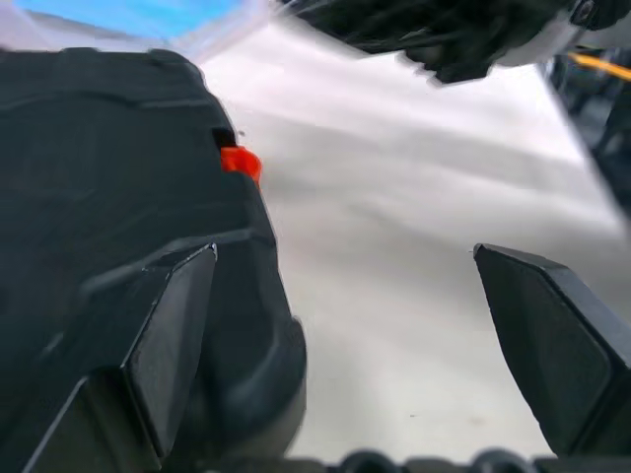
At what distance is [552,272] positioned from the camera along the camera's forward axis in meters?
0.075

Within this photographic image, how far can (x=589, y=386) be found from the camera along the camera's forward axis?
0.063 m

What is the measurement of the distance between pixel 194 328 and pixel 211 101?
0.142 metres

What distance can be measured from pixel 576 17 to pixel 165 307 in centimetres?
21.9

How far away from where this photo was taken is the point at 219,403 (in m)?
0.095

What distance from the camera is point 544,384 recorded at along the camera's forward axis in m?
0.074

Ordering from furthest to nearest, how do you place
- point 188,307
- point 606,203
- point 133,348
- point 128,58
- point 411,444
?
point 606,203 > point 128,58 > point 411,444 > point 188,307 > point 133,348

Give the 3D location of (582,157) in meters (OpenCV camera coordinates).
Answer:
(0.239, -0.072, 0.343)

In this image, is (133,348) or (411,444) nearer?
(133,348)

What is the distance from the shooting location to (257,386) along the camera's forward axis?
0.099 m

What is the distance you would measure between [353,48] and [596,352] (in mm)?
145

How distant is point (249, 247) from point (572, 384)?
94 mm

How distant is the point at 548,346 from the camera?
7.3 cm

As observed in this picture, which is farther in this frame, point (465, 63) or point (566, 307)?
point (465, 63)

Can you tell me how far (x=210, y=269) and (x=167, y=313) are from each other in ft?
0.092

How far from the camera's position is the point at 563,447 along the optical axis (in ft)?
0.227

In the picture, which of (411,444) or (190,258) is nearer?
(190,258)

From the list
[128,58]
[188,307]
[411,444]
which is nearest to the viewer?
[188,307]

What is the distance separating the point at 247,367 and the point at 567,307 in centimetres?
7.3

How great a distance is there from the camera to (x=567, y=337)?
0.068 meters

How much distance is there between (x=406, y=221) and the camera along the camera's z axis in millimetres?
237

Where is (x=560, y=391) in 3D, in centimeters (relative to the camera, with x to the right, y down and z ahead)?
(4.5, 2.8, 7.0)

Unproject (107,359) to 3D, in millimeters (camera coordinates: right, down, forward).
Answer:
(-31, 18, 58)
